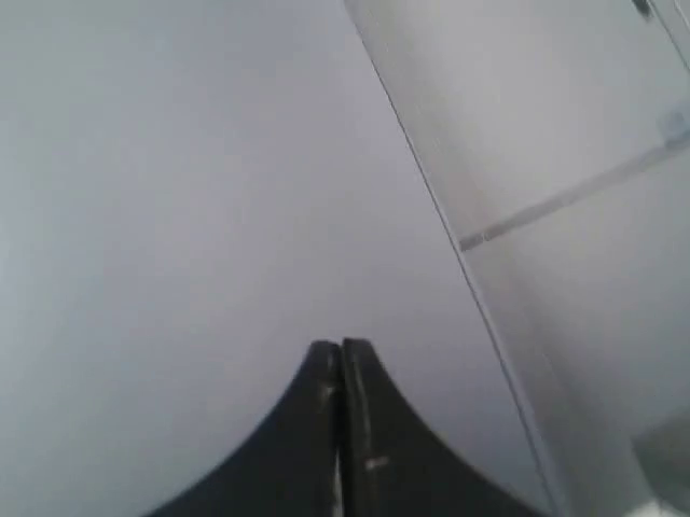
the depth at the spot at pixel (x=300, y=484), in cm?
6.5 cm
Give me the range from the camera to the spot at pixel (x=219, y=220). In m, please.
0.519 m
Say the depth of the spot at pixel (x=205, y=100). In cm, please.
53.7 cm
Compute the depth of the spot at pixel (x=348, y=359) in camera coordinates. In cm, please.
10.4 cm
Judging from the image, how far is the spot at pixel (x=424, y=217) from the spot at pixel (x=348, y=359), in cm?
44.8 cm
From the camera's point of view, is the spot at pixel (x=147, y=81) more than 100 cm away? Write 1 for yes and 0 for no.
0
